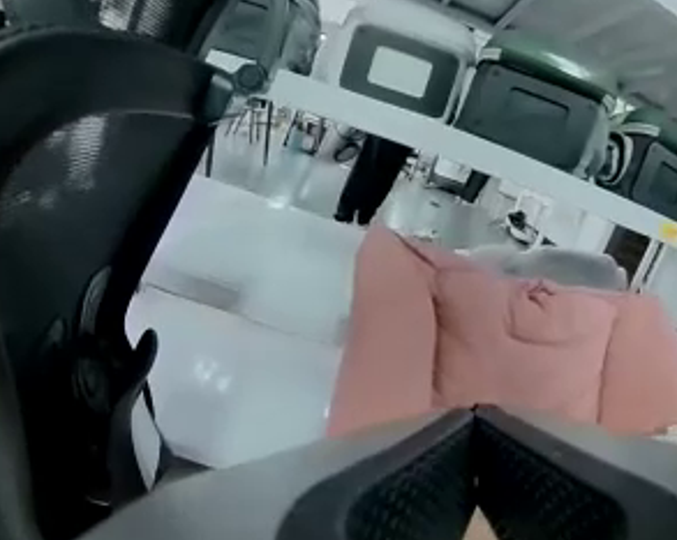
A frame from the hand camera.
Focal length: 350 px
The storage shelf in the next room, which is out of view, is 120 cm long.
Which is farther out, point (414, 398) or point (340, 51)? Point (340, 51).
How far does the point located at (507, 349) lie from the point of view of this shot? 462 mm.
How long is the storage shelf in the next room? 120 cm
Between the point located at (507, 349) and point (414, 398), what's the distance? 156 mm.
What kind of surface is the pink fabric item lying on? It is lying on a smooth, shiny white surface.
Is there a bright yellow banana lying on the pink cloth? No, there is no banana on the pink cloth.
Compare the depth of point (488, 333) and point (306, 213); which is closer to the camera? Point (488, 333).
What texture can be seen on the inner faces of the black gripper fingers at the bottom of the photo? They have a fine, bumpy, grid-like texture.
